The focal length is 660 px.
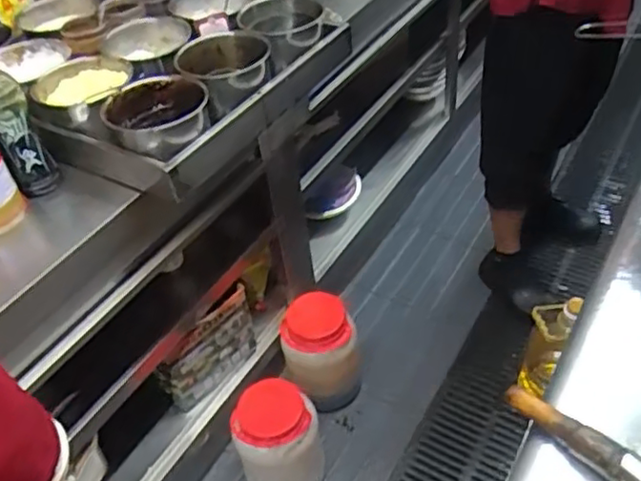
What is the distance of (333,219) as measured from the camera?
71.54 inches

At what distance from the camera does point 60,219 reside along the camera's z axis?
1096 millimetres

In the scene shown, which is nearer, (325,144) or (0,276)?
(0,276)

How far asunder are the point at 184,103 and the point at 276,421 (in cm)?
64.7

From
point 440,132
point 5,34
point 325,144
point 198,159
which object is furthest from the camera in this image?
point 440,132

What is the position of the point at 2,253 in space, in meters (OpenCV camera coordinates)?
(-0.496, 0.020, 1.043)

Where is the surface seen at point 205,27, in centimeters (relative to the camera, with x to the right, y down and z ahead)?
(-20.9, -38.9, 120.8)

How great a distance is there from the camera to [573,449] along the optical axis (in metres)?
0.639

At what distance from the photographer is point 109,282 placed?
1.035m

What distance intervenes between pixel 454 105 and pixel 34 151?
1538mm

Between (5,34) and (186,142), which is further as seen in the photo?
(5,34)

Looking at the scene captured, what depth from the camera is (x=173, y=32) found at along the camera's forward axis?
126.4 cm

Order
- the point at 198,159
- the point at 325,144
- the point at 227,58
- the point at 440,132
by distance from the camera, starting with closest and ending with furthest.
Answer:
the point at 198,159
the point at 227,58
the point at 325,144
the point at 440,132

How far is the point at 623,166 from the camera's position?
231.4 centimetres

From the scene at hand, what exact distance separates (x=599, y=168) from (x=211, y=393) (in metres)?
1.657

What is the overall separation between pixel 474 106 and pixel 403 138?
0.867 ft

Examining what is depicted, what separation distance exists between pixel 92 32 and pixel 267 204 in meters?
0.472

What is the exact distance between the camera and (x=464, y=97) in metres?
2.240

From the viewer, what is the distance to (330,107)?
175.0 centimetres

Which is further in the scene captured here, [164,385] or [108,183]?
[164,385]

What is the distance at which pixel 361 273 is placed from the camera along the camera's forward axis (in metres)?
2.073

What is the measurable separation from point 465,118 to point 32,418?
1.885m

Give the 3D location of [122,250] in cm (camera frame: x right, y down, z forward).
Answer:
(-30.6, 1.6, 102.7)
